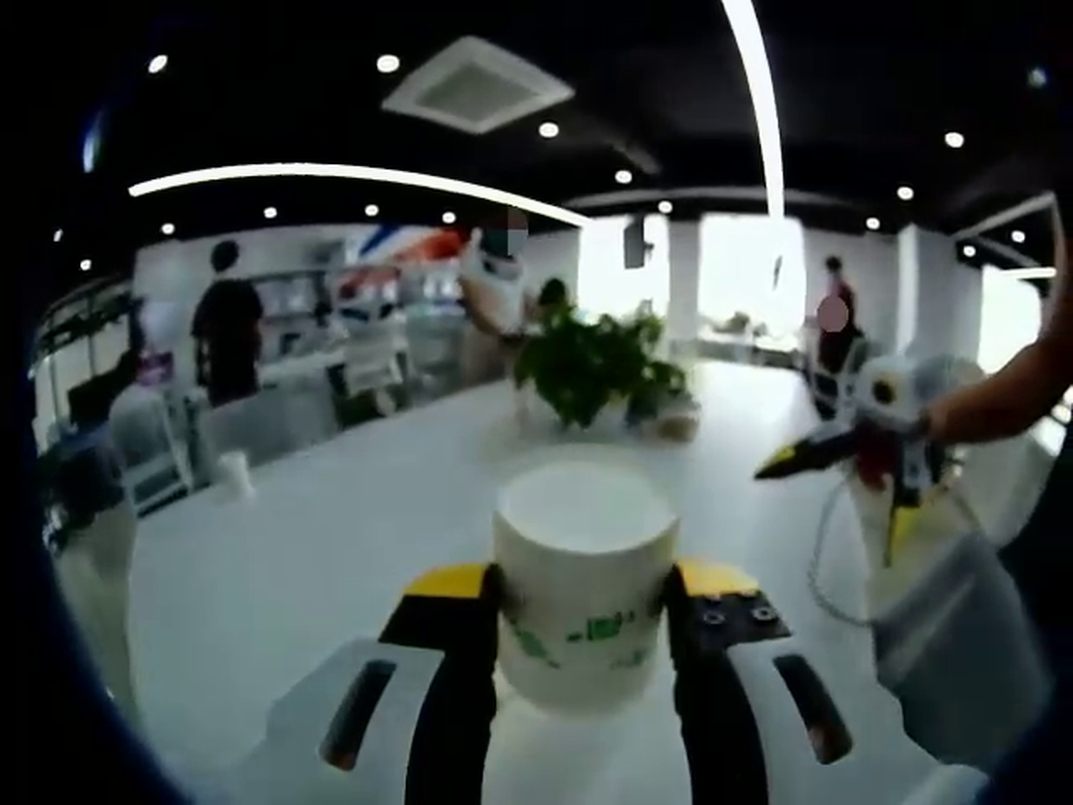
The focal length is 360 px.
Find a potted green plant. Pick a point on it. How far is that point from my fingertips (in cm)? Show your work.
Where the fingertips would meet: at (564, 549), depth ~ 12.4 cm
Potted green plant: at (587, 368), depth ~ 70.9 cm
Ahead = object depth - fingertip depth = 70.9 - 12.4 = 58.5 cm
Right of the fingertips ~ 3.4 cm
Down from the fingertips ~ -13.7 cm
Distance = sqrt(ahead**2 + right**2 + down**2) = sqrt(58.5**2 + 3.4**2 + (-13.7)**2) = 60.2 cm
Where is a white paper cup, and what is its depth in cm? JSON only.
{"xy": [587, 529], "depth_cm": 8.6}
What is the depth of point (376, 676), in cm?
5.3
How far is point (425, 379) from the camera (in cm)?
187.1
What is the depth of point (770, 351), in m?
2.767
